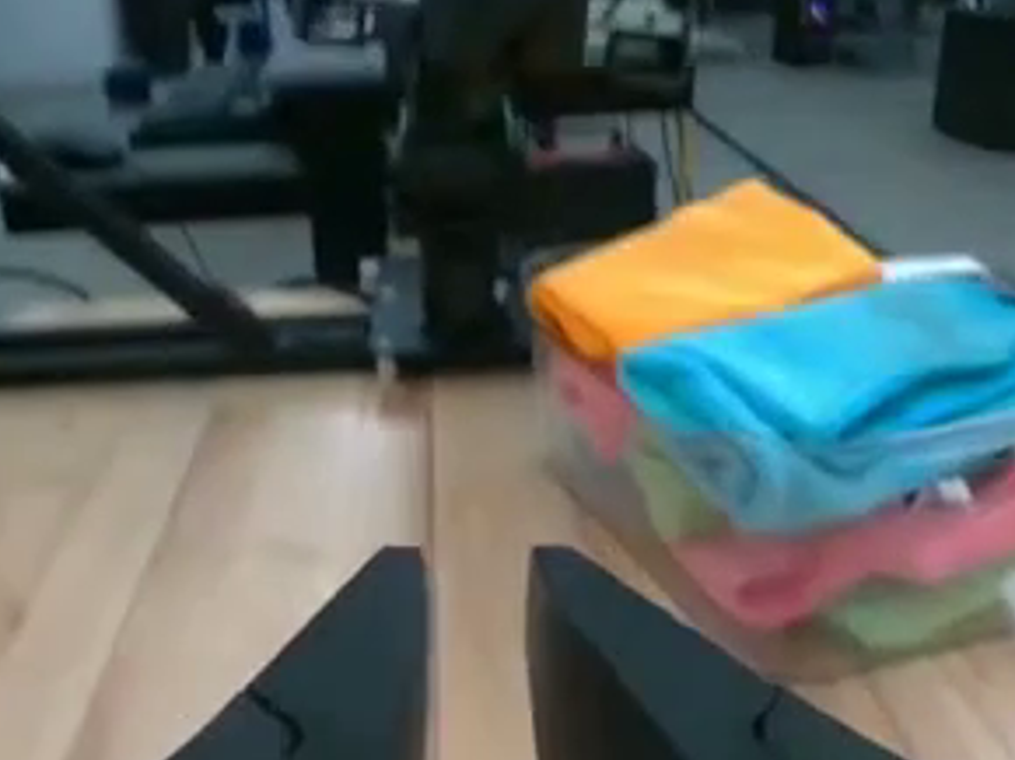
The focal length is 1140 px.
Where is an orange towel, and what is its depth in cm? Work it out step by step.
Pixel: (747, 253)
Endpoints: (532, 315), (834, 225)
Span in the image = sqrt((834 - 532)^2 + (315 - 225)^2) = 315 px
Real span: about 16.1 cm
Depth = focal length * real span / span in the image = 1140 * 16.1 / 315 = 58.3 cm
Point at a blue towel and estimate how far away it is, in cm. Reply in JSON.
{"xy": [785, 401], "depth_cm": 41.8}
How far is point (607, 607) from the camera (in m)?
0.091
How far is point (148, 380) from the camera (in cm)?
76.7
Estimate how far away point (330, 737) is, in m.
0.067
